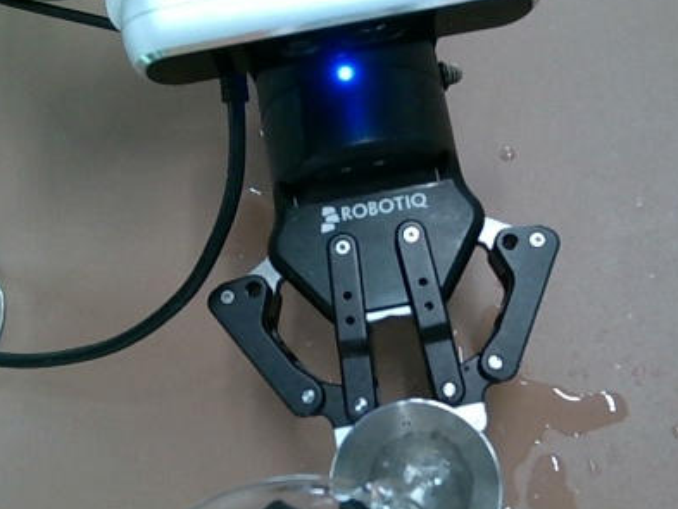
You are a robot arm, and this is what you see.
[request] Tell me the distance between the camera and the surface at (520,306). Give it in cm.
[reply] The depth is 21.8 centimeters.
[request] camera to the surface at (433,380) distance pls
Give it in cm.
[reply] 20.8 centimeters.
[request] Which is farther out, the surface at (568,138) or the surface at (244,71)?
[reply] The farther one is the surface at (568,138).
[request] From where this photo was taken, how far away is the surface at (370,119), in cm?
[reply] I'd say 20.4 centimeters.
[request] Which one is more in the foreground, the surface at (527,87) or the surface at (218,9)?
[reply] It looks like the surface at (218,9) is nearer.
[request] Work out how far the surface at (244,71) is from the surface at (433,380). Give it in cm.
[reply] 11.4 centimeters or so.
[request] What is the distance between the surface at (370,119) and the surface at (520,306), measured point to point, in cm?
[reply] Approximately 7.8 centimeters.
